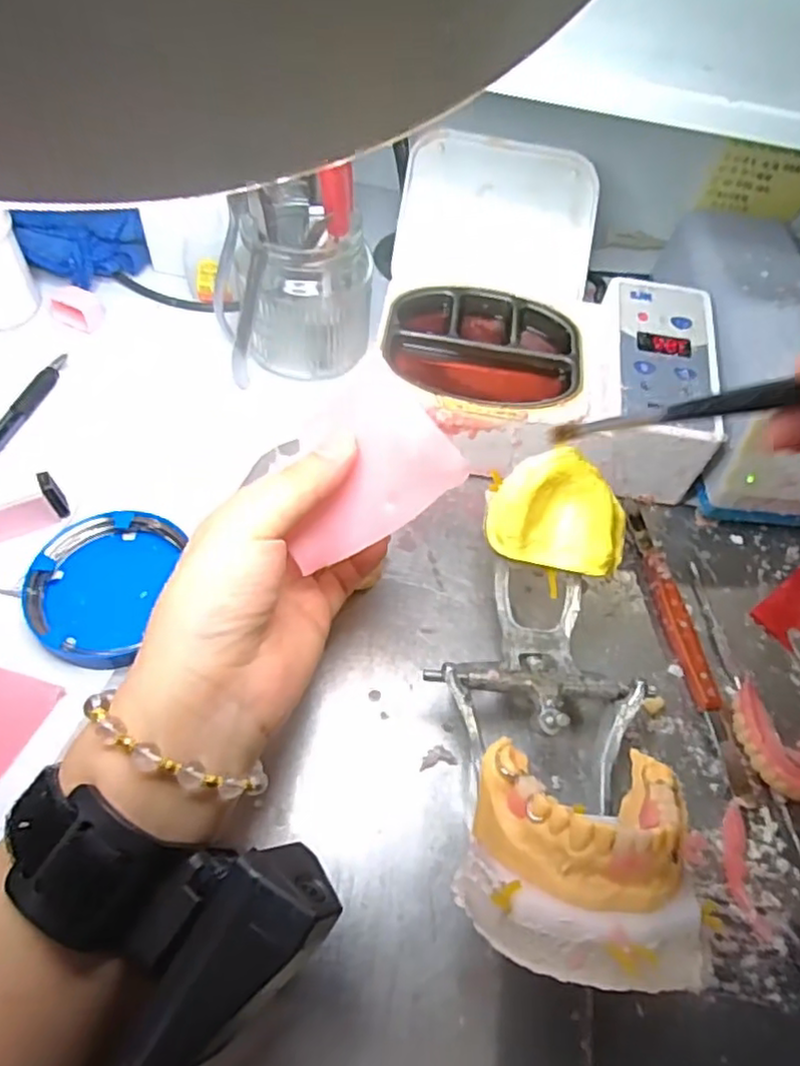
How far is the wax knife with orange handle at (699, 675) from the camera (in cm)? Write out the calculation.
Edges: (625, 507), (757, 809)
Real size ~ 16.7 cm
Size in pixels = sqrt((757 - 625)**2 + (809 - 507)**2) = 330 px
Focal length ~ 670 px
Depth = focal length * real size / size in pixels = 670 * 16.7 / 330 = 33.9 cm
